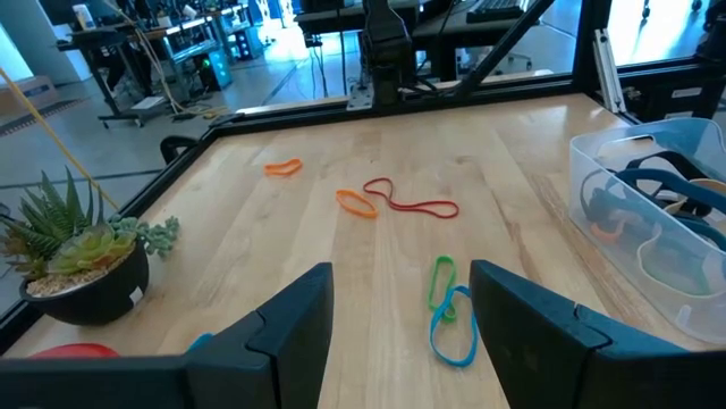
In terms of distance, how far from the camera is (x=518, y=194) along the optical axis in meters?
0.429

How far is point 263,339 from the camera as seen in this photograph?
0.063 metres

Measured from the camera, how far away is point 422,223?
1.342 ft

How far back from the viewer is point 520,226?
14.99 inches

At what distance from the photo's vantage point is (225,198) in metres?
0.525

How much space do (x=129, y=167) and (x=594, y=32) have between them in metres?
3.277

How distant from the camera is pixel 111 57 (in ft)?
12.465

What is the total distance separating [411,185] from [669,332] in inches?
11.60

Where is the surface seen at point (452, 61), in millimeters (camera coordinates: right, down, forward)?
(264, -449, 1125)

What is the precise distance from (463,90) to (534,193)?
33.8cm

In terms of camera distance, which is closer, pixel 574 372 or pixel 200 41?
pixel 574 372

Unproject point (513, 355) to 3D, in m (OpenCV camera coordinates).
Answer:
(0.033, 0.033, 0.081)

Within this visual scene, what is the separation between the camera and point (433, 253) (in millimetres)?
364

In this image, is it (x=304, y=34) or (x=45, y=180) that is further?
(x=304, y=34)

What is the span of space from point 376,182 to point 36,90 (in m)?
5.973

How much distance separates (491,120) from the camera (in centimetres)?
61.9

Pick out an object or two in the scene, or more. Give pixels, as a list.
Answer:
- orange band [356, 203]

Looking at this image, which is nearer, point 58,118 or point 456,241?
point 456,241
